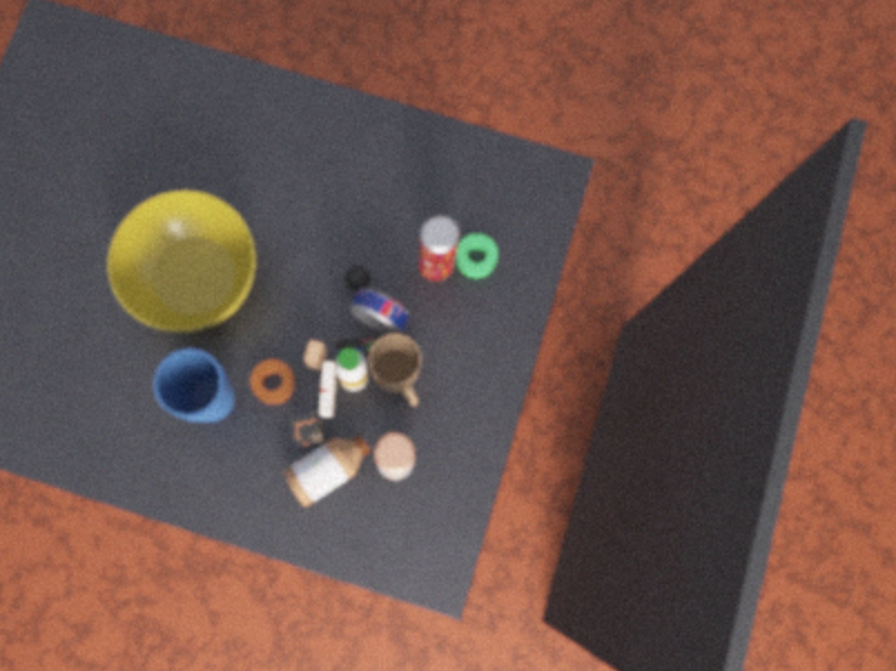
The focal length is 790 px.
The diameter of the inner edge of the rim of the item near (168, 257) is 8.1 in.
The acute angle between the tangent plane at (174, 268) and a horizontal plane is 0 deg.
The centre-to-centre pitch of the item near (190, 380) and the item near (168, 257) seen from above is 7.7 in.
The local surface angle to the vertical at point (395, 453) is 90 deg.
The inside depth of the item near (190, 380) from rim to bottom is 5.2 in.
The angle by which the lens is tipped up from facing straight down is 14 deg.
